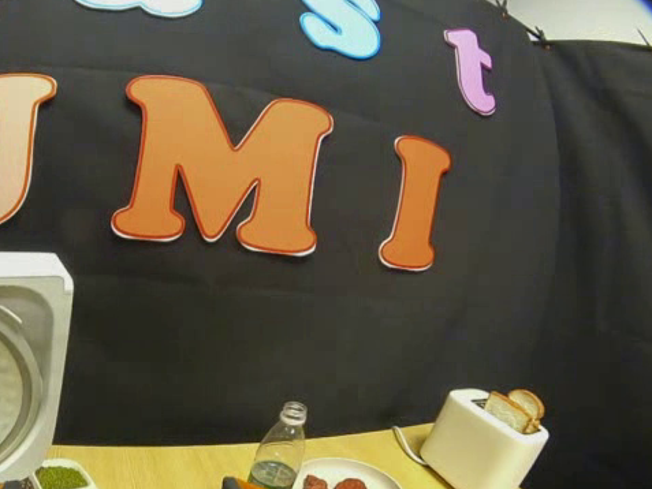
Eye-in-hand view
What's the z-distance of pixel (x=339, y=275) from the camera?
The camera is 83.5 cm from pixel (x=339, y=275).

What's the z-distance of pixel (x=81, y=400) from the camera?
The camera is 62.0 cm from pixel (x=81, y=400).

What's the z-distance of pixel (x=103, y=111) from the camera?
The camera is 59.7 cm from pixel (x=103, y=111).

